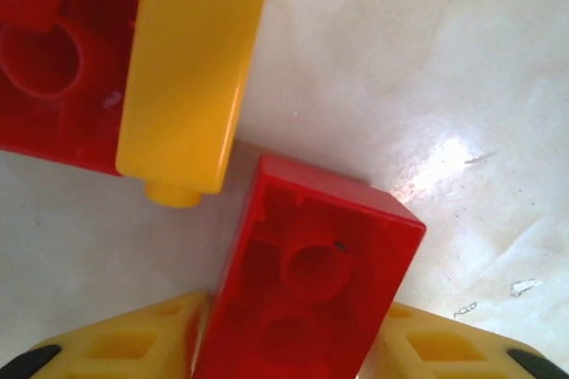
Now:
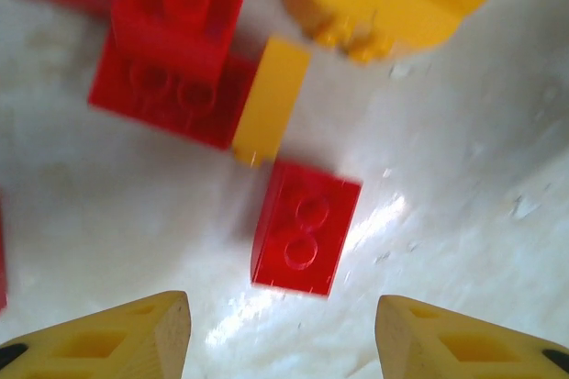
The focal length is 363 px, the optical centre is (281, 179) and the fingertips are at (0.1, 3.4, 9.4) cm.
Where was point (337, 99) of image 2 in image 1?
[370, 35]
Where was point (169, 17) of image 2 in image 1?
out of view
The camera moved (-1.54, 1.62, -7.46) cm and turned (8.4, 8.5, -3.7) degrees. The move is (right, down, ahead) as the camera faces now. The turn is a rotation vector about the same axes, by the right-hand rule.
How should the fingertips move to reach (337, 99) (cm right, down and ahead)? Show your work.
In image 1: (370, 35)
Lens distortion: small
Corrected for the turn = (370, 35) rotated by (-8.4, -8.5, 3.7) degrees = (319, 100)
Parallax in x = 319 - 337 = -18 px
Pixels from centre = 319 - 281 = 38 px
Depth = (focal length · move right - pixels from centre · move ahead) / parallax = (363 · (-1.54) - 38 · (-7.46)) / (-18) = (-559.02 - (-283.48)) / (-18) = -275.54 / (-18) = 15.3 cm
Right of the camera = (x - centre x) · depth / focal length = (337 - 281) · 15.3 / 363 = 2.4 cm
Down from the camera = (y - centre y) · depth / focal length = (99 - 179) · 15.3 / 363 = -3.4 cm
From the fingertips = (right, down, depth) - fingertips = (2.4, -3.4, 15.3) - (0.1, 3.4, 9.4) = (2.3, -6.8, 5.9) cm
If I closed now, would that point be between the fingertips? no
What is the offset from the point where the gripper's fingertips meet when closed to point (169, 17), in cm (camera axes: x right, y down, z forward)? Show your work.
In image 1: out of view, so can't triangulate
Depth by eye ≈ 10.0 cm
Right of the camera = (x - centre x) · depth / focal length = (169 - 281) · 10.0 / 363 = -3.1 cm
Down from the camera = (y - centre y) · depth / focal length = (17 - 179) · 10.0 / 363 = -4.5 cm
From the fingertips = (right, down, depth) - fingertips = (-3.1, -4.5, 10.0) - (0.1, 3.4, 9.4) = (-3.2, -7.9, 0.6) cm
If I closed now, would that point be between the fingertips? no
